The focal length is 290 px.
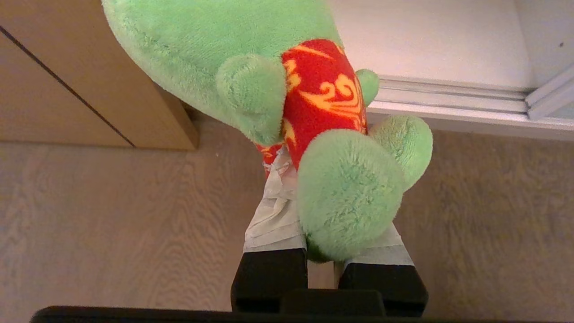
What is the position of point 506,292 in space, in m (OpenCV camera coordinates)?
(0.505, 0.294, 0.664)

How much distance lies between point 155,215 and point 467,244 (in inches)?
29.35

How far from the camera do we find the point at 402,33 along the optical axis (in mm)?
809

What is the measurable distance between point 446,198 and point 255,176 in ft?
1.587

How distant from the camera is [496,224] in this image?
718mm

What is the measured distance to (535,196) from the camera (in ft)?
2.453

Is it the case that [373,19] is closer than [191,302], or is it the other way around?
[191,302]

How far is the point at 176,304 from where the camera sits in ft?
2.048

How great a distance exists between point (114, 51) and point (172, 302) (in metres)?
0.501

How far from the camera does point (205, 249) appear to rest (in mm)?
662

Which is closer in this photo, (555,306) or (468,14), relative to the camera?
(555,306)

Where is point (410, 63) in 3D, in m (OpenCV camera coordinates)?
(0.331, -0.271, 0.778)

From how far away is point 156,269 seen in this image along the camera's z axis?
0.644 metres

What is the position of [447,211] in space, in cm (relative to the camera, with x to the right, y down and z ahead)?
(40.2, 11.6, 72.5)

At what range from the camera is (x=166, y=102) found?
52.5 centimetres

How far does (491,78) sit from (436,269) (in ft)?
1.724

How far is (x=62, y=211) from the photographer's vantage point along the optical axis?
0.672 m

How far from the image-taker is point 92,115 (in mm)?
581

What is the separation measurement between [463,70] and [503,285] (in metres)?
0.544
